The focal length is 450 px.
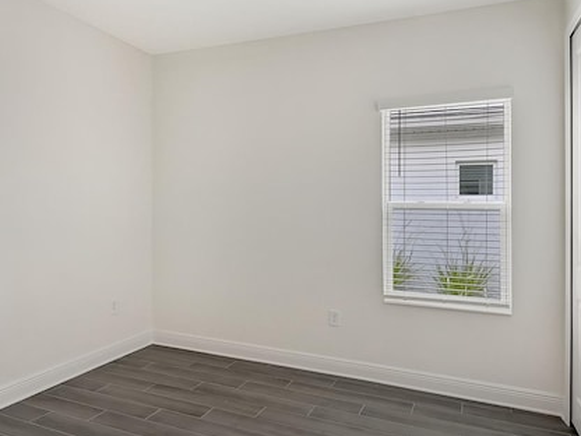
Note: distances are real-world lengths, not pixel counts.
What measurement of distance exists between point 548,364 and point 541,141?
1.45 m

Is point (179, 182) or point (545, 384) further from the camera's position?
point (179, 182)

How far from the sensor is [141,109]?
418 centimetres

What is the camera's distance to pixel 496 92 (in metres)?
3.02

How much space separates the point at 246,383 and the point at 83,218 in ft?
5.95

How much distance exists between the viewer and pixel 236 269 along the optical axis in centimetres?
397

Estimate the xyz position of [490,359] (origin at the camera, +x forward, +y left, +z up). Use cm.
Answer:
(312, -137, -96)

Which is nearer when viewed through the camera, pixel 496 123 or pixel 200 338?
pixel 496 123

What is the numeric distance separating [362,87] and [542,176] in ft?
4.60

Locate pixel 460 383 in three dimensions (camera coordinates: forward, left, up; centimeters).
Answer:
(318, -118, -115)

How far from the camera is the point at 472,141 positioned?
3.15 meters

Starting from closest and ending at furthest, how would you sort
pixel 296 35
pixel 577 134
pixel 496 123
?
pixel 577 134, pixel 496 123, pixel 296 35

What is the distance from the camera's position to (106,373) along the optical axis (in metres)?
3.59

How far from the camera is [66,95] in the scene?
3.39m

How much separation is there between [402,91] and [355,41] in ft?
1.83

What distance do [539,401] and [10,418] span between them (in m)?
3.35

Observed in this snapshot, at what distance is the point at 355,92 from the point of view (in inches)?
136

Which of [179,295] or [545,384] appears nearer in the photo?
[545,384]

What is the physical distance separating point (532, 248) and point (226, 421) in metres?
2.26

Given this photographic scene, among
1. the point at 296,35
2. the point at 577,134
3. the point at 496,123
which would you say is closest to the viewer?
the point at 577,134

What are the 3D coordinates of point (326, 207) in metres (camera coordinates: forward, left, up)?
(3.59, -0.28, 0.09)

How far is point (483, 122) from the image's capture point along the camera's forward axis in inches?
123

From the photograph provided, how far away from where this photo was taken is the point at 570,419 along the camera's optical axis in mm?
2766
